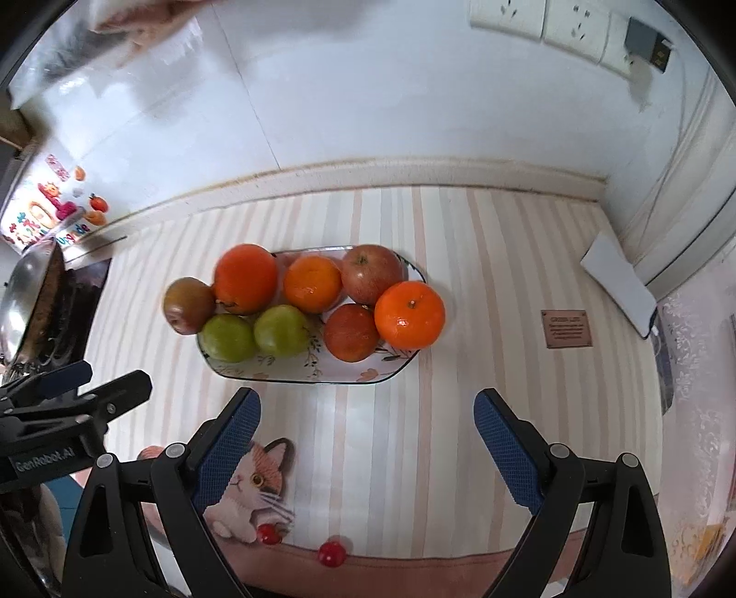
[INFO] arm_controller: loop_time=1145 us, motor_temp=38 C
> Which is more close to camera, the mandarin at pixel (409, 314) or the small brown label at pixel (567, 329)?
That would be the mandarin.
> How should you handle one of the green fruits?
I should close my fingers around it gently and lift it slowly, so it doesn't bruise or knock the fruit beside it.
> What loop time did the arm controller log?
The logged loop time is 1145 us.
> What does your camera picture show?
It shows my two gripper fingers over a striped surface with a cartoon cat printed on it, where an assortment of fruit sits on a patterned plate against a pale wall.
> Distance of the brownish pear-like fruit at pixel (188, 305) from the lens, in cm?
Its depth is about 25.6 centimetres.
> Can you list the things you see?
I see a plate of orange, red, green and brown fruit, a striped surface, a metal pan, wall sockets with a plug, a small brown label and my gripper's fingers.
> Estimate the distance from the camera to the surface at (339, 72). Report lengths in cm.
The surface at (339, 72) sits about 23.5 centimetres away.
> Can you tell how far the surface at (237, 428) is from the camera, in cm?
About 8.8 centimetres from the camera.
